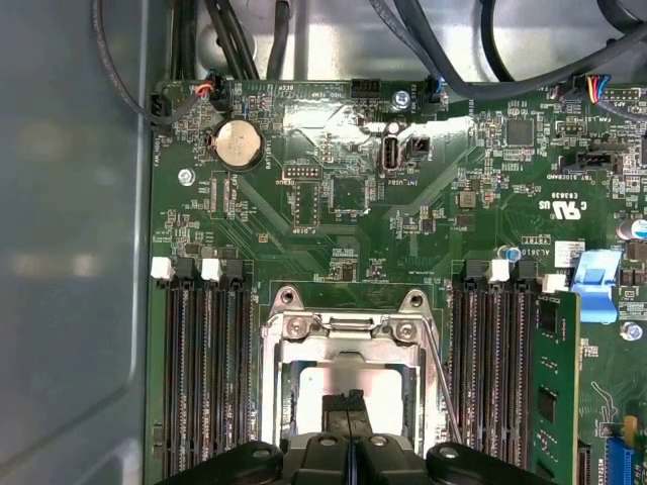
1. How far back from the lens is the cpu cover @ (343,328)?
7 inches
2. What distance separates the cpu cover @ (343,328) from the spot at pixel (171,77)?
6 inches
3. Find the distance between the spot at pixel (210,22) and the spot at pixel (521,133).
6 inches
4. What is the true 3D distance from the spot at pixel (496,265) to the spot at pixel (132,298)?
6 inches
